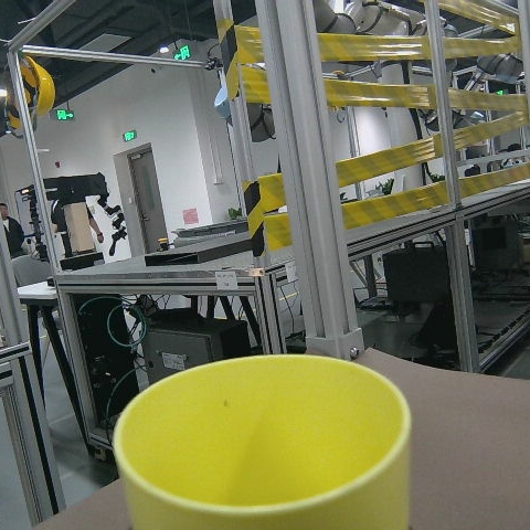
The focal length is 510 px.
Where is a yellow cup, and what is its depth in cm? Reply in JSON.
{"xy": [266, 442], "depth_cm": 16.6}
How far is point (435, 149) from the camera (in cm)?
200.4
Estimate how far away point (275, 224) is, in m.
1.344
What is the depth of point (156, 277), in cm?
160.6
